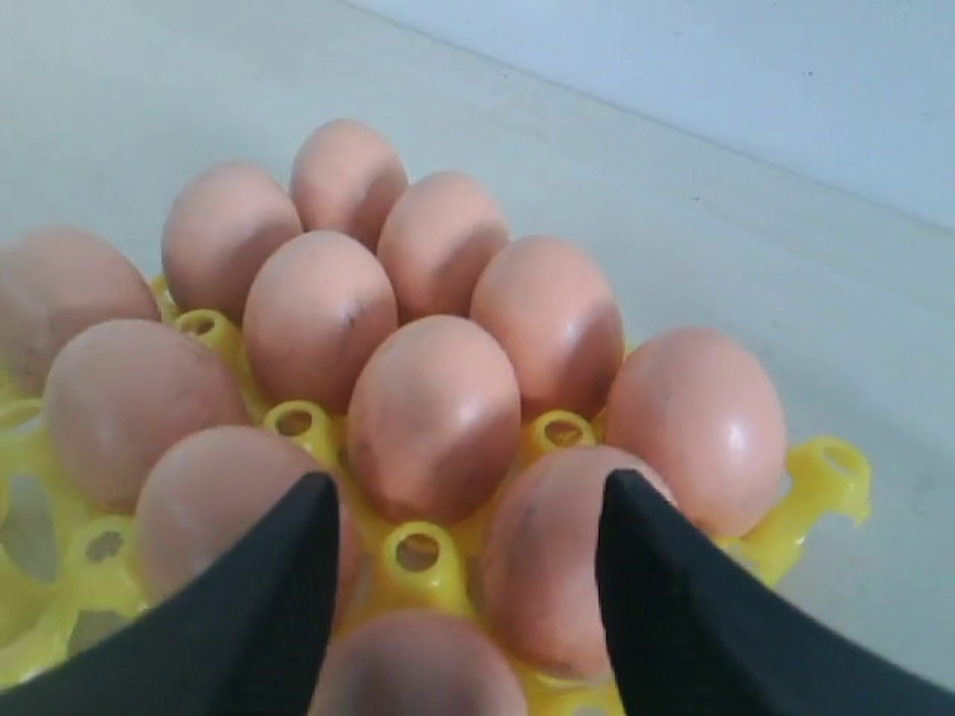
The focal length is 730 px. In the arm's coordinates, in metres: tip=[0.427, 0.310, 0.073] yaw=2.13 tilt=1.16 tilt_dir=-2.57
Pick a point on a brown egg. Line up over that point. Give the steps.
Brown egg: pixel (694, 406)
Going straight down, the gripper lands at: (473, 645)
Error right in the picture ≈ 0.050 m
Error up in the picture ≈ 0.042 m
Picture right, in the arm's axes = (cos(yaw), sin(yaw)) = (cos(2.13), sin(2.13)) = (-0.531, 0.848)
Picture up, in the arm's axes = (-sin(yaw), cos(yaw)) = (-0.848, -0.531)
Move = error right × picture right + error up × picture up = 0.050 × (-0.531, 0.848) + 0.042 × (-0.848, -0.531) = (-0.062, 0.020) m
New position = tip + move = (0.427, 0.310) + (-0.062, 0.020) = (0.365, 0.330) m
Length of the move = √((-0.062)² + 0.020²) = 0.065 m
Lined up before moving (within 0.02 m)? 0.065 ≥ 0.02, so no
